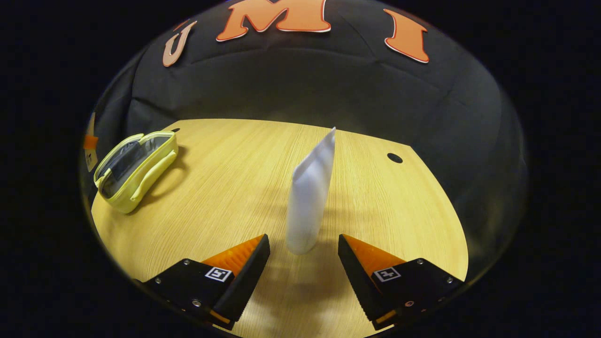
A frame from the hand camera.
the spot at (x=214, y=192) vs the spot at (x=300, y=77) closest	The spot at (x=214, y=192)
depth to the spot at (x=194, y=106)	45.6 cm
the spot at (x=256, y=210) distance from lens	23.1 cm
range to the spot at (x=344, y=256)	12.4 cm
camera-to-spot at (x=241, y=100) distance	44.5 cm
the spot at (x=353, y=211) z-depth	24.6 cm
